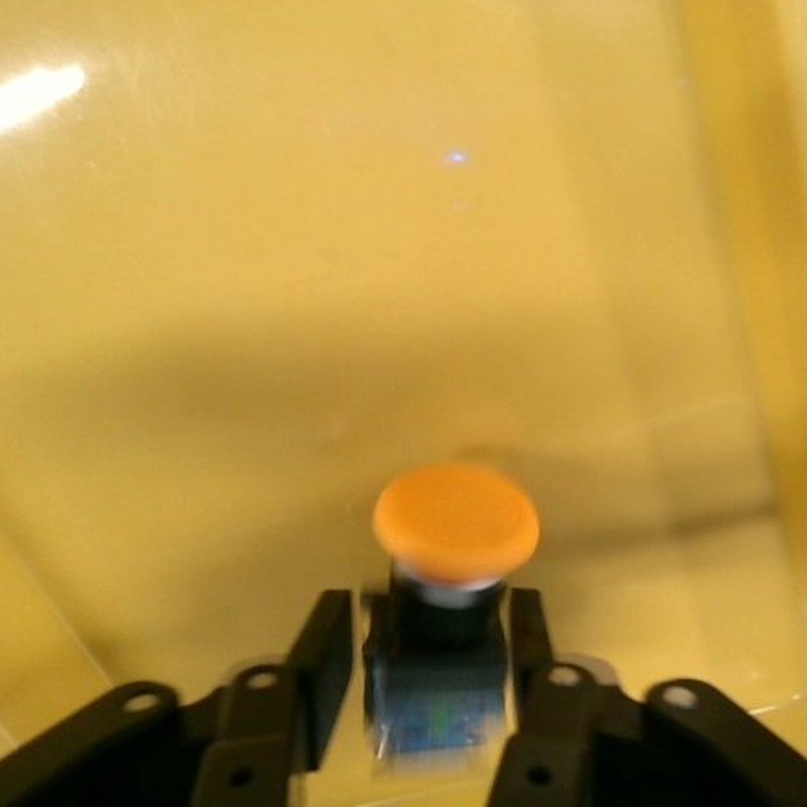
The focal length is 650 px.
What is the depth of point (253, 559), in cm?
19.3
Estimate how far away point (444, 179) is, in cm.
15.2
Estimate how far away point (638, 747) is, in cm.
10.4
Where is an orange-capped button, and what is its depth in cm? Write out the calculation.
Pixel: (454, 527)
Endpoints: (375, 535), (537, 512)
Apparent span = sqrt((537 - 375)^2 + (535 - 512)^2) = 164 px
Actual span ≈ 3.7 cm
Depth = focal length * actual span / apparent span = 650 * 3.7 / 164 = 14.7 cm
